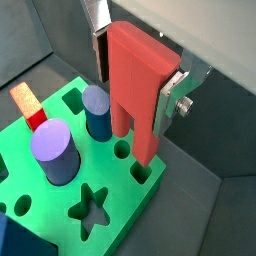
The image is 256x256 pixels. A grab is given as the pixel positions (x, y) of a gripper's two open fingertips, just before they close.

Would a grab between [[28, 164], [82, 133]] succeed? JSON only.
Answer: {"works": true}

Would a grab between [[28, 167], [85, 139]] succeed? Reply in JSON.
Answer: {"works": true}

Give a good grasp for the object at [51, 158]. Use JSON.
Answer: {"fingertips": [[33, 174], [81, 137]]}

